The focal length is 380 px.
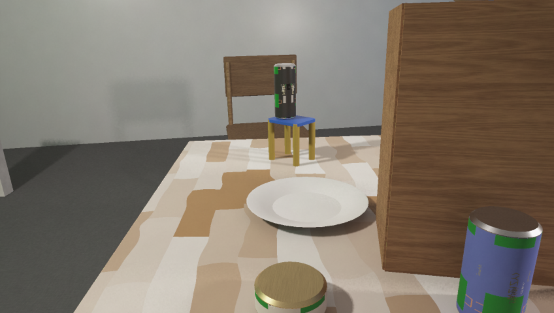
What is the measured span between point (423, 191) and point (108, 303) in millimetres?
411

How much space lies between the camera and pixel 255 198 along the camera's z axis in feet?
2.338

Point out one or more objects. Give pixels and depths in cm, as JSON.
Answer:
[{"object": "can", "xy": [291, 289], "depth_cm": 42.5}, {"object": "plate", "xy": [307, 201], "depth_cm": 72.1}]

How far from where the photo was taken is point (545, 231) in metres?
0.455

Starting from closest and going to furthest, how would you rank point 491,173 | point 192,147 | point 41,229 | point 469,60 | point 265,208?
point 469,60 < point 491,173 < point 265,208 < point 192,147 < point 41,229

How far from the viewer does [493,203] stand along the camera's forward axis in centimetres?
45.6

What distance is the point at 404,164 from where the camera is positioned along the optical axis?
46.2 centimetres

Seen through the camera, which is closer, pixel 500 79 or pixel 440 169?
pixel 500 79

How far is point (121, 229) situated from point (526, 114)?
1.957 m

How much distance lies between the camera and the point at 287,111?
0.929 meters

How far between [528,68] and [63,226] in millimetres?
2210

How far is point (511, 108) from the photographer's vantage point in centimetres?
42.0

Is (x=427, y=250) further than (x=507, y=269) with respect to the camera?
Yes

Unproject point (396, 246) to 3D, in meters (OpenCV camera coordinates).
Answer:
(0.157, 0.118, 0.497)

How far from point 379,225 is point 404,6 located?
317 millimetres

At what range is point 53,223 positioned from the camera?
2064mm

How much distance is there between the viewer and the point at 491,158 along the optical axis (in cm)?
44.1

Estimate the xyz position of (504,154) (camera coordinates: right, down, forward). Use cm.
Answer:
(26.4, -0.2, 43.7)
